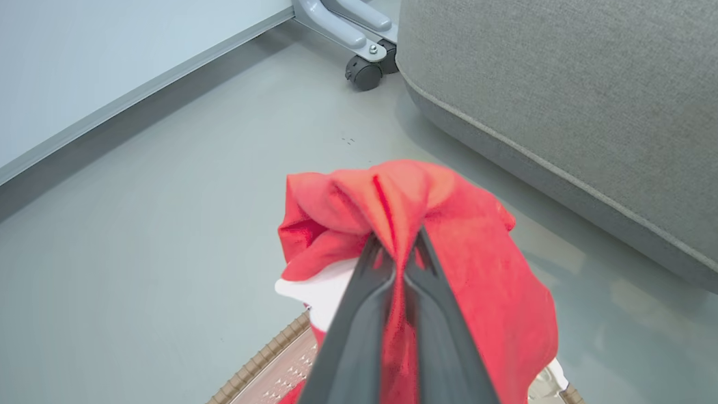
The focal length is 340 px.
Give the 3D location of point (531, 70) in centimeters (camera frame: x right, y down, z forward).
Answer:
(16.7, -12.8, 31.2)

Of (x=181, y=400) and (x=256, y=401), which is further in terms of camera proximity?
(x=181, y=400)

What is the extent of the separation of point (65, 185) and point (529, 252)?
682 mm

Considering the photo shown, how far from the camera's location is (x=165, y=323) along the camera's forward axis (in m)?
0.412

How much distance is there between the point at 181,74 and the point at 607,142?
58.7 cm

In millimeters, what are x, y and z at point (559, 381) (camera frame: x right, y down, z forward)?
(142, 128, 221)

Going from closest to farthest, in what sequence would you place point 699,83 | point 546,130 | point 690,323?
1. point 699,83
2. point 546,130
3. point 690,323

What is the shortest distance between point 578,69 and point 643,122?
0.237 feet

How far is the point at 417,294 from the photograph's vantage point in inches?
3.04

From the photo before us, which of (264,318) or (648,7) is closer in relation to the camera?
(648,7)

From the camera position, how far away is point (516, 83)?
13.05 inches

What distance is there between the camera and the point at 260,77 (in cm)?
63.2

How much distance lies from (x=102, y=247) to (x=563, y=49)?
58.8 cm

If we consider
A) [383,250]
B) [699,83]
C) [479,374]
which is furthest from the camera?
[699,83]

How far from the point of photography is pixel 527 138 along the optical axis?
1.203ft

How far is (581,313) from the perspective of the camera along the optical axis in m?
0.393

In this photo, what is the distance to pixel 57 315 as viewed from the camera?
1.388 feet

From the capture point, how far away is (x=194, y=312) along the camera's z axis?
0.418 m

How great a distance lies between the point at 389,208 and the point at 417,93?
0.394m

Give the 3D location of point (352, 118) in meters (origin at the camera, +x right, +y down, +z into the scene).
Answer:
(-0.009, -0.140, 0.573)

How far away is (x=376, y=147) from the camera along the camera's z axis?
539 mm

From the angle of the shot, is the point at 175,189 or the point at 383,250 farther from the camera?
the point at 175,189

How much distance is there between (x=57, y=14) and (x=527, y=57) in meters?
0.520
